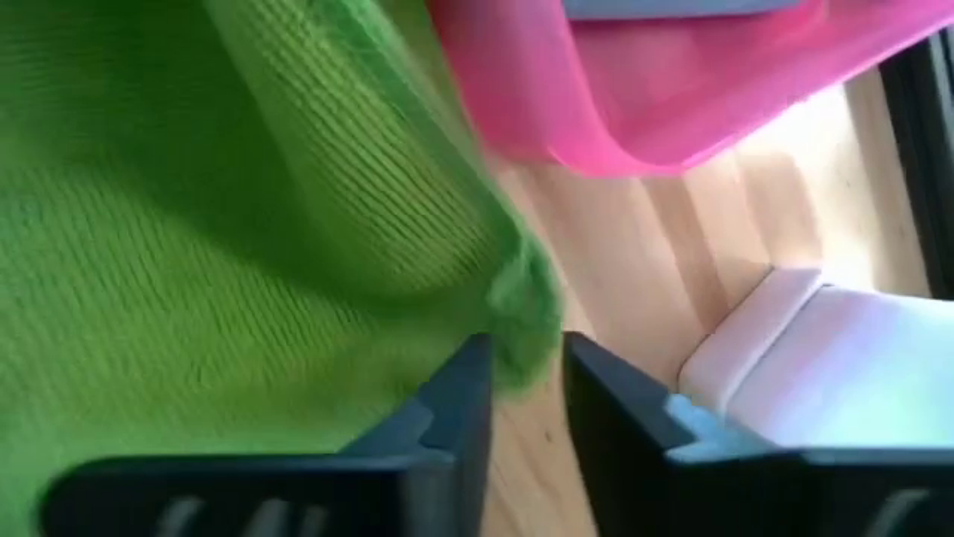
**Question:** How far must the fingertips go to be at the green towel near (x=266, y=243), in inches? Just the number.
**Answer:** 2.9

